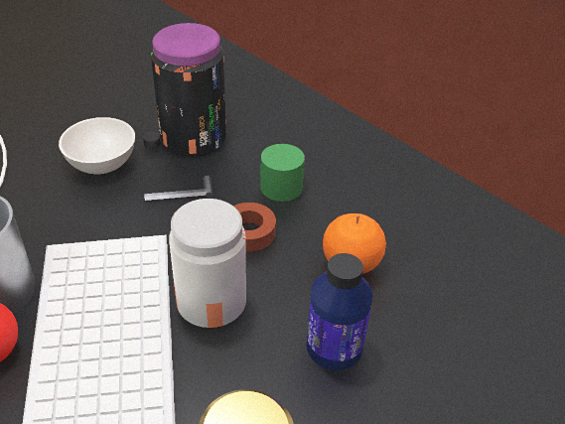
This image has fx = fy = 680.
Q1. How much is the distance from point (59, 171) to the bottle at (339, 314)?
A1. 438 mm

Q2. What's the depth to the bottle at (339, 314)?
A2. 586 mm

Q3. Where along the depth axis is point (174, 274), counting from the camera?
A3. 641 mm

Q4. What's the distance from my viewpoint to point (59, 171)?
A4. 840 mm

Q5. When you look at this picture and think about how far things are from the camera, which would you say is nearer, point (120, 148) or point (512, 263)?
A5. point (512, 263)

